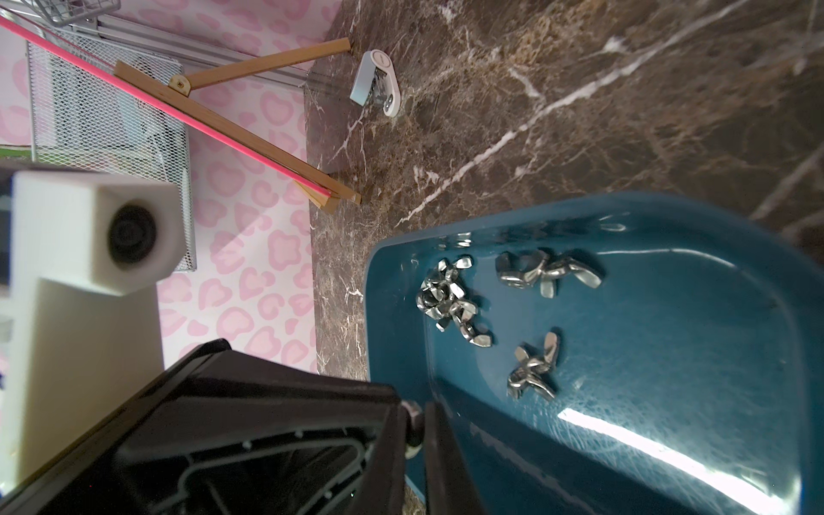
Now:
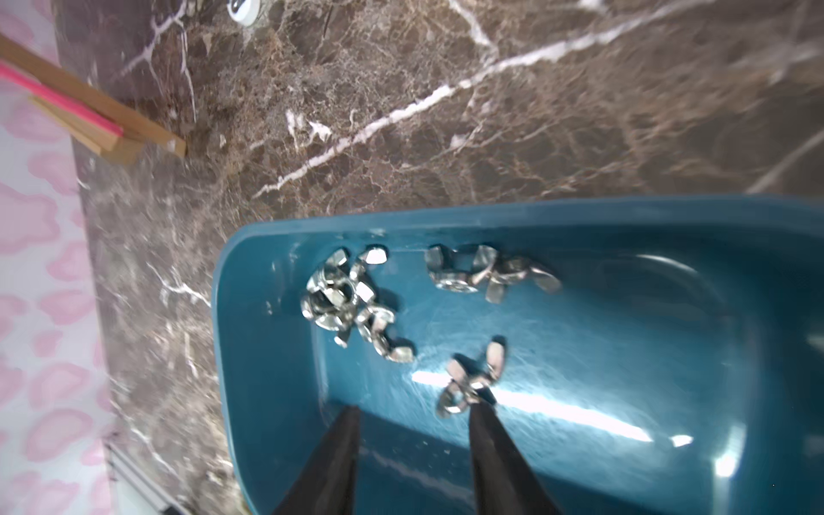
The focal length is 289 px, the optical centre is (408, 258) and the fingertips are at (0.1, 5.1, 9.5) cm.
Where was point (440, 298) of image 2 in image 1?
[512, 297]
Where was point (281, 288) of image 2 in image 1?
[406, 288]
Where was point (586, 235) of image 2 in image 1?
[617, 235]
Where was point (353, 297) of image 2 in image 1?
[450, 294]
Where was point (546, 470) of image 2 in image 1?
[604, 460]
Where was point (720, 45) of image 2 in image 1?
[733, 52]
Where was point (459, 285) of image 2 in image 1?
[519, 282]
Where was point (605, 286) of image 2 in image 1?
[643, 280]
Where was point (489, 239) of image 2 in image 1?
[541, 244]
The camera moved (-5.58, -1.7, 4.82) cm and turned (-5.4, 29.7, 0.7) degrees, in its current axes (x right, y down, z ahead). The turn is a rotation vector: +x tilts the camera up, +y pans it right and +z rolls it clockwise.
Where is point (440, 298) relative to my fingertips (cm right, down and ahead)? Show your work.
In image 1: (512, 297)
Lens distortion: small
Without the rotation = (512, 297) rotated by (5.4, -29.7, -0.7) degrees = (357, 268)
Disparity in x = 357 - 440 = -83 px
Pixels from centre = 357 - 408 = -51 px
Depth = (focal length * move right - pixels from centre * move ahead) / disparity = (289 * (-5.58) - (-51) * 4.82) / (-83) = (-1612.62 - (-245.82)) / (-83) = -1366.8 / (-83) = 16.5 cm
Right of the camera: about 1.8 cm
Down from the camera: about 2.1 cm
Offset = (right, down, depth) - fingertips = (1.8, 2.1, 16.5) - (0.1, 5.1, 9.5) = (1.7, -3.0, 7.0) cm
Would closing now pinch that exact spot? no
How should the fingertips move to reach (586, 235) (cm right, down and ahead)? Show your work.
In image 1: (617, 235)
Lens distortion: small
Without the rotation = (617, 235) rotated by (5.4, -29.7, -0.7) degrees = (440, 212)
Disparity in x = 440 - 586 = -146 px
Pixels from centre = 440 - 408 = 32 px
Depth = (focal length * move right - pixels from centre * move ahead) / disparity = (289 * (-5.58) - 32 * 4.82) / (-146) = (-1612.62 - 154.24) / (-146) = -1766.86 / (-146) = 12.1 cm
Right of the camera = (x - centre x) * depth / focal length = (586 - 408) * 12.1 / 289 = 7.5 cm
Down from the camera = (y - centre y) * depth / focal length = (235 - 258) * 12.1 / 289 = -1.0 cm
Offset = (right, down, depth) - fingertips = (7.5, -1.0, 12.1) - (0.1, 5.1, 9.5) = (7.4, -6.1, 2.6) cm
Would closing now pinch that exact spot? no
